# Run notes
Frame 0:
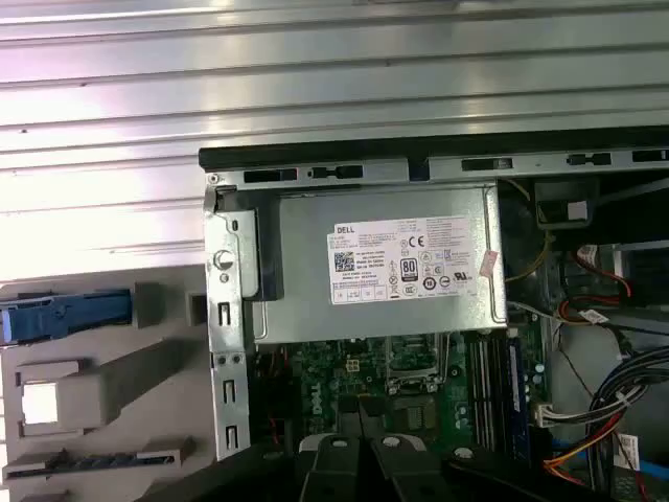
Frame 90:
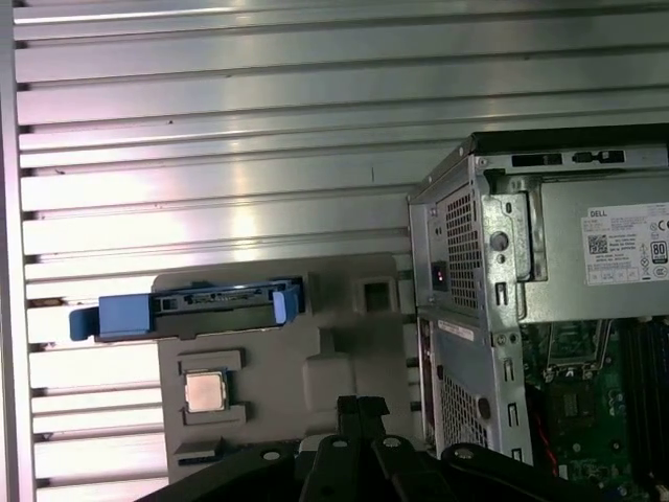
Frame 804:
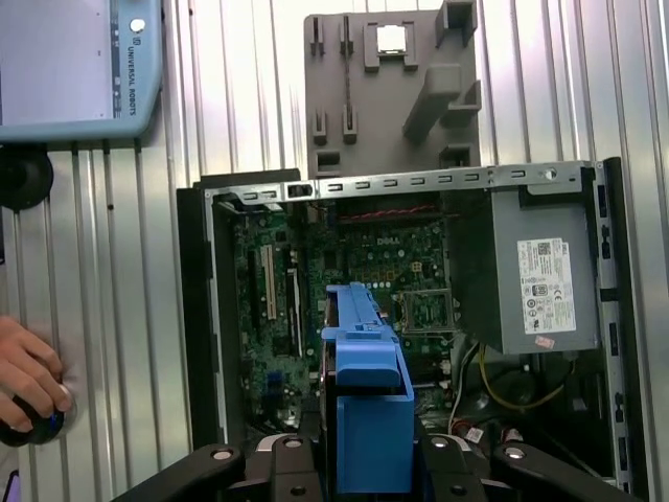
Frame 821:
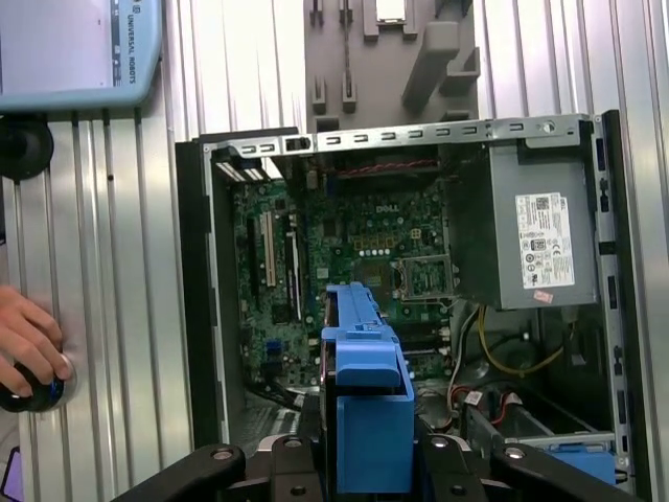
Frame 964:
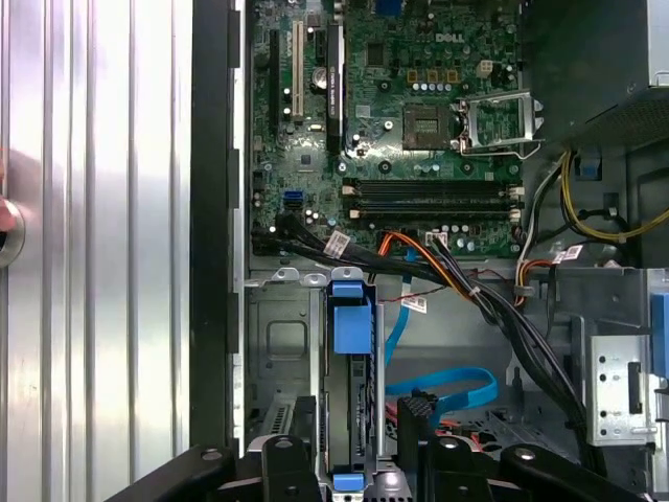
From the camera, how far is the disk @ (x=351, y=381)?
23.3cm
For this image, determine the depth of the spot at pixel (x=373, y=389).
24.1cm
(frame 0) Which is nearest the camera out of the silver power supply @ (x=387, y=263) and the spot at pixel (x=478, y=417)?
The silver power supply @ (x=387, y=263)
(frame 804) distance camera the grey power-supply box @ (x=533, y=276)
34.3cm
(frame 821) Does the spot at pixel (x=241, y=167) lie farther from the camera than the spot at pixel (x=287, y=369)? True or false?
False
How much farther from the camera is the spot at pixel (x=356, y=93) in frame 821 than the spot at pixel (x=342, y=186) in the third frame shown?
17.0cm
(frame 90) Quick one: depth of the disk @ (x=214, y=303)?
22.3cm
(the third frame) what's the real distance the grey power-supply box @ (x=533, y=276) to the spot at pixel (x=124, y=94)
47.7cm
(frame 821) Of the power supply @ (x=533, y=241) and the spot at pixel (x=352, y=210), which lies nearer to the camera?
The power supply @ (x=533, y=241)
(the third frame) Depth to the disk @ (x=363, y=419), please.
11.3cm
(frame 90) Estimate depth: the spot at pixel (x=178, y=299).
22.2cm
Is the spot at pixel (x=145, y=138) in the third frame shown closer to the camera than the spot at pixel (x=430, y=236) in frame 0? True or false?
False
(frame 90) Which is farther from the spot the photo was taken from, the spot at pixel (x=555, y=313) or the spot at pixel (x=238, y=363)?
The spot at pixel (x=238, y=363)
